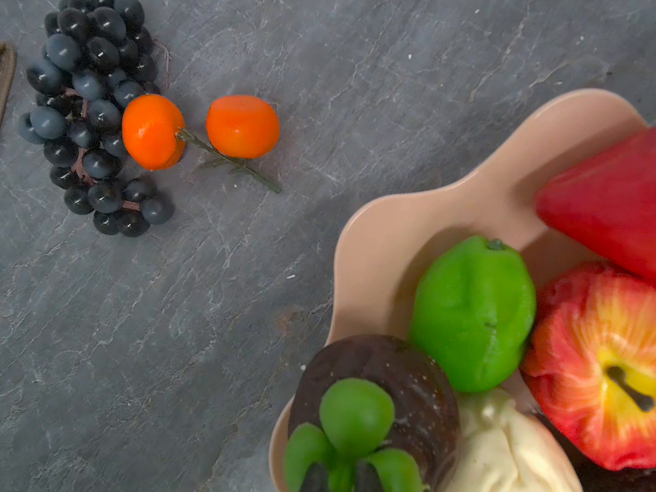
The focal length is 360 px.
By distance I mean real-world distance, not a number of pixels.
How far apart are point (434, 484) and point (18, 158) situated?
374 mm

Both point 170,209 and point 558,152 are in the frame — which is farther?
point 170,209

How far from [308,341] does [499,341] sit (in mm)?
117

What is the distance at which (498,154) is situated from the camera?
0.15m

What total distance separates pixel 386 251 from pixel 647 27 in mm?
196

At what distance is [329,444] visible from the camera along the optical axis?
4.02 inches

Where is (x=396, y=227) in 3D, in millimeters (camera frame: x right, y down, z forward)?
(30, -7, 158)

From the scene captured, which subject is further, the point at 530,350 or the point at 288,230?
the point at 288,230

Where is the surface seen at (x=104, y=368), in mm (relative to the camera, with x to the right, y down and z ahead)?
(-154, 80, 252)

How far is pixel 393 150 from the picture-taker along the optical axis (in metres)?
0.23

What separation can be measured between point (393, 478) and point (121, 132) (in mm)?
256

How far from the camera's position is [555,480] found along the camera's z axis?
0.392 ft

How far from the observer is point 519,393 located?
0.508 feet

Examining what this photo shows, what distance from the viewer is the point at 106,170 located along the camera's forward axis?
0.829 ft

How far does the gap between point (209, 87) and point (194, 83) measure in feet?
0.04

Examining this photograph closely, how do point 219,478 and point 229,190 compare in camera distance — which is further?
point 229,190

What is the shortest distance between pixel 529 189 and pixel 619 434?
0.10 m

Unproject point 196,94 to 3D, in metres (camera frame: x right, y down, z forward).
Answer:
(-0.095, -0.101, 0.274)

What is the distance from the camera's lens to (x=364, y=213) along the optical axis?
0.492 ft

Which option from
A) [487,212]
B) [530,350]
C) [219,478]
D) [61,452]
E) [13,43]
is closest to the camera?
[530,350]

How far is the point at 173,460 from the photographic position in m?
0.23

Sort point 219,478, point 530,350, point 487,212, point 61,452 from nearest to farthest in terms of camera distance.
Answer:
point 530,350 → point 487,212 → point 219,478 → point 61,452

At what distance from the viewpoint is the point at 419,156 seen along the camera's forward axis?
22.2cm
